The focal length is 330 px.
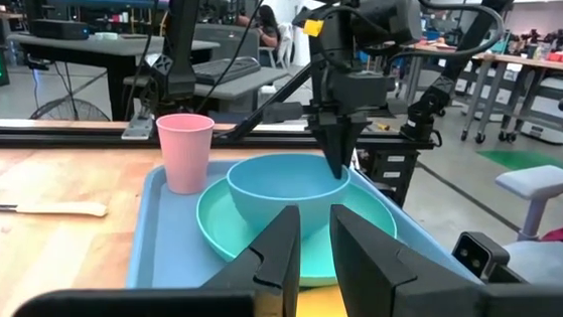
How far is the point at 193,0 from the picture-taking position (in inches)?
21.93

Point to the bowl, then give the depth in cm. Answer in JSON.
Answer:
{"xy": [284, 185], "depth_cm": 45.9}

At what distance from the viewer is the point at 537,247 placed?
0.680m

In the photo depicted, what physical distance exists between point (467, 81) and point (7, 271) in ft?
17.358

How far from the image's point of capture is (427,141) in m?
0.826

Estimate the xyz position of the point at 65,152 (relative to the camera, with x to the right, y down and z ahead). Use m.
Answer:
(-0.405, -0.011, 0.608)

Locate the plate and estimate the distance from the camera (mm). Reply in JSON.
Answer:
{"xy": [221, 218], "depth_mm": 428}

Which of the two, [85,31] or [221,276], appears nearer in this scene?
[221,276]

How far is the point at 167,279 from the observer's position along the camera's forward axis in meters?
0.339

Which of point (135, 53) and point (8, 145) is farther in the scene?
point (135, 53)

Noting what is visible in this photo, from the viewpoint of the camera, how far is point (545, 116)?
3.628m

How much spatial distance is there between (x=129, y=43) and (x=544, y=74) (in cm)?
424.6

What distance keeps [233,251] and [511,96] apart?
4.487 m

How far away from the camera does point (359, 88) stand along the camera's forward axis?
1.148 feet

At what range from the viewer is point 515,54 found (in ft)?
11.933

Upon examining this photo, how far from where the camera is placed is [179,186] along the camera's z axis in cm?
49.9

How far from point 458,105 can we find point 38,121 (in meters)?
5.584

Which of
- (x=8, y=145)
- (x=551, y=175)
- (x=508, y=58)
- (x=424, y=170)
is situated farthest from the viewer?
(x=508, y=58)

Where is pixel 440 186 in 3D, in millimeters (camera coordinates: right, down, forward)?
(1308, 232, 2671)
